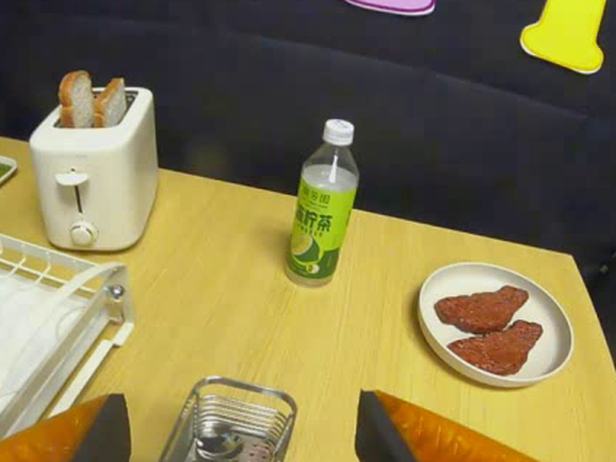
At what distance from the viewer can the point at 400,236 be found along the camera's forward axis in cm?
65.5

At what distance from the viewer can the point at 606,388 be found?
44.5 centimetres

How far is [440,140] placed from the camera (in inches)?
29.15

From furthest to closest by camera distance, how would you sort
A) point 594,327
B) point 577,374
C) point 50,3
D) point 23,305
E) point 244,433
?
point 50,3, point 594,327, point 577,374, point 23,305, point 244,433

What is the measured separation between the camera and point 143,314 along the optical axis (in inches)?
18.13

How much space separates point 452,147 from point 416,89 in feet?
0.421

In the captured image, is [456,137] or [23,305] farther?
[456,137]

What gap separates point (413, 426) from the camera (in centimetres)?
12.1

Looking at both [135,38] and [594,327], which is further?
[135,38]

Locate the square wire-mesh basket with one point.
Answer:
(228,451)

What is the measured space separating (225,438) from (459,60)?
64.9 cm

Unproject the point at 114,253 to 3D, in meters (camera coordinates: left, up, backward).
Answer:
(0.230, -0.032, -0.534)

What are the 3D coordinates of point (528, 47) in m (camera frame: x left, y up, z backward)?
(-0.351, 0.320, -0.633)

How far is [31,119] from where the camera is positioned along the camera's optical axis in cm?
76.1

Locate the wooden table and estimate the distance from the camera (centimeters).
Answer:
(238, 286), 52.1 centimeters

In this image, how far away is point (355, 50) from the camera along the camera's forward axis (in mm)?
660

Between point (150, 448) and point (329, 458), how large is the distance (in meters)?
0.145

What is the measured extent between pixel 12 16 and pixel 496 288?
35.76 inches

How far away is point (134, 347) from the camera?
1.381 feet
